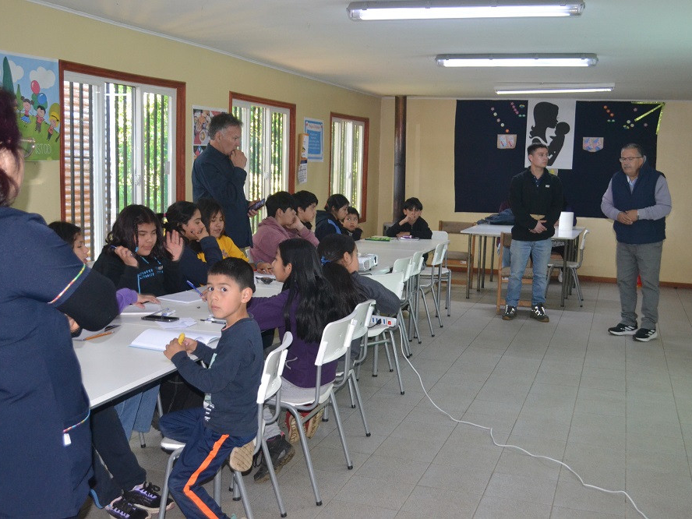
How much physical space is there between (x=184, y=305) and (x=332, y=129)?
5916mm

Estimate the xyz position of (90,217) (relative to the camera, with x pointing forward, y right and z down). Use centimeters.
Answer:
(523, -188, -31)

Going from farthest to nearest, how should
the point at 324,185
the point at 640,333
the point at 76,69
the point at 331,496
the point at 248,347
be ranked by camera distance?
the point at 324,185
the point at 640,333
the point at 76,69
the point at 331,496
the point at 248,347

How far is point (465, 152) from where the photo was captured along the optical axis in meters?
10.3

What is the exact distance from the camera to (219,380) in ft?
7.90

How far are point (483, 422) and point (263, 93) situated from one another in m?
4.42

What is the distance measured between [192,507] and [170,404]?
1.07 m

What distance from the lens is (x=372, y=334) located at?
4239 mm

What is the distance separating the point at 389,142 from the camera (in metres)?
10.7

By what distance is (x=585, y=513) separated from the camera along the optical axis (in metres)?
2.97

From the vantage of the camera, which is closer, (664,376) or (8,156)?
(8,156)

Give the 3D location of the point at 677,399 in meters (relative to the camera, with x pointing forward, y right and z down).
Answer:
(4.60, 2.10, 0.89)

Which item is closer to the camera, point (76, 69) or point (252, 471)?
point (252, 471)

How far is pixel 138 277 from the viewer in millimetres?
3729

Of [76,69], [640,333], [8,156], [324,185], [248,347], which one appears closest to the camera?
[8,156]

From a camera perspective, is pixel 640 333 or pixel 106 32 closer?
pixel 106 32

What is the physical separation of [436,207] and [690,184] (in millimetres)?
3362

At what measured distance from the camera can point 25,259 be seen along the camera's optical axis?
1.33 meters

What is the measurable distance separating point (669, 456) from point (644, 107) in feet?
23.1

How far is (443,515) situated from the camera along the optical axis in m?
2.92

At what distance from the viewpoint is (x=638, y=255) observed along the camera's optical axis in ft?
19.7

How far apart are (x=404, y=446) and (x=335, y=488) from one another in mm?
618

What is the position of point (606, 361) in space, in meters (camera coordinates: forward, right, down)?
(5.48, 1.97, 0.77)
